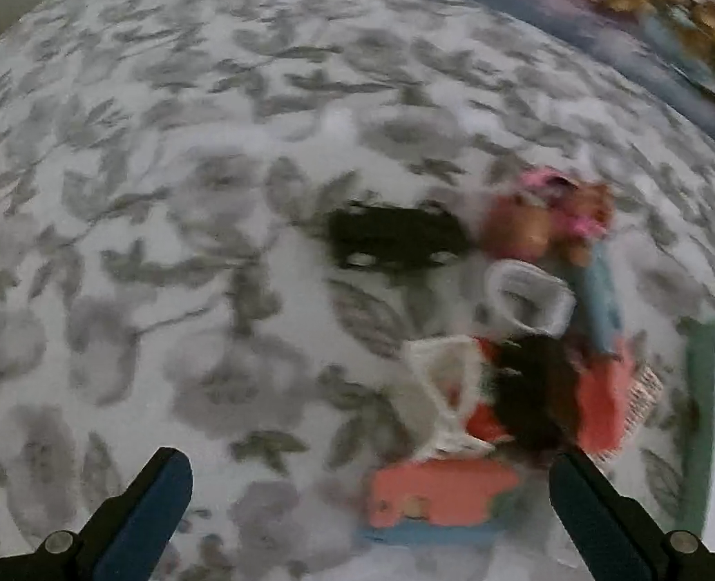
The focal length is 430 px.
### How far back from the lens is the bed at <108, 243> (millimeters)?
228mm

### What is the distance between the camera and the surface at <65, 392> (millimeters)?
190mm

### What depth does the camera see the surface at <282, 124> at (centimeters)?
26.9cm

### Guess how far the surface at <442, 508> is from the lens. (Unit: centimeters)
16.8cm

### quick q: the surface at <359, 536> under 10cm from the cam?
no

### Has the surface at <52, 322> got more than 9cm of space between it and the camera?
yes

